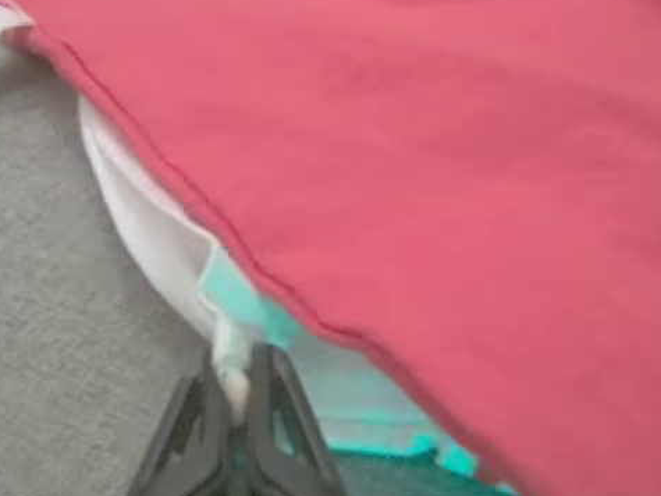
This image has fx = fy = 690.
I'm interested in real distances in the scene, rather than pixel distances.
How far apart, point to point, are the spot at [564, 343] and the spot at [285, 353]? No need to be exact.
approx. 4 centimetres
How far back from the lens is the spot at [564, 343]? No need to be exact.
approx. 10 centimetres
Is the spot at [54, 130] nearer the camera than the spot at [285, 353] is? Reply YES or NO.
NO
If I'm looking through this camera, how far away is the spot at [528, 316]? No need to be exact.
approx. 10 centimetres
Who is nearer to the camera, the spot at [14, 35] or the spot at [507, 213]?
the spot at [507, 213]
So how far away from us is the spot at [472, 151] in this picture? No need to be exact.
approx. 13 centimetres
